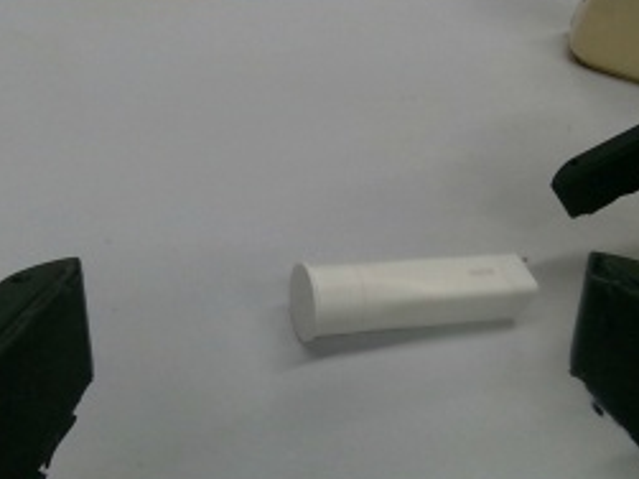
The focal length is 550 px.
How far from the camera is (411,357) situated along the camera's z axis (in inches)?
7.90

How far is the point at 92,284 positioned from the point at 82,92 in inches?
5.28

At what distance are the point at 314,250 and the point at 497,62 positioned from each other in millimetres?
245

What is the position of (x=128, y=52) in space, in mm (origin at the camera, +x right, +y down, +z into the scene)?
(-114, -111, 321)

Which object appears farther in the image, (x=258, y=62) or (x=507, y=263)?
(x=258, y=62)

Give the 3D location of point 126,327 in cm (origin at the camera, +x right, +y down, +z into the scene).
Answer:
(-6.7, 3.0, 18.6)

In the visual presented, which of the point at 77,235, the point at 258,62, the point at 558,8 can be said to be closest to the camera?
the point at 77,235

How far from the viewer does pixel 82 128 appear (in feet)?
0.857

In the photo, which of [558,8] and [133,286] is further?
[558,8]

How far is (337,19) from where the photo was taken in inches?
15.89

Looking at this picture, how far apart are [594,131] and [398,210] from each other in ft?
0.540

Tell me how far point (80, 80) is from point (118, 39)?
0.052 m

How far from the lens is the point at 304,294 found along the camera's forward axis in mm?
188

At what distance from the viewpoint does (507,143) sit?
31.9cm

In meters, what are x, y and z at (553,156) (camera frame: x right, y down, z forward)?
(0.129, -0.046, 0.318)

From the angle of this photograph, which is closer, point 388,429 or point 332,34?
point 388,429

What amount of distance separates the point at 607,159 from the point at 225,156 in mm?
160

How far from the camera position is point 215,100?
0.298m

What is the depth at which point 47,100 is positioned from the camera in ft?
0.895

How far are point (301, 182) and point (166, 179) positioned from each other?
0.062 meters

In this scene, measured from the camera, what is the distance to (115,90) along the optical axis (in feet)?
0.950

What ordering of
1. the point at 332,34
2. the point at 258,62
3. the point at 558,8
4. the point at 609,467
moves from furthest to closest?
the point at 558,8, the point at 332,34, the point at 258,62, the point at 609,467

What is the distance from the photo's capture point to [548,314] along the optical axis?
0.229 metres
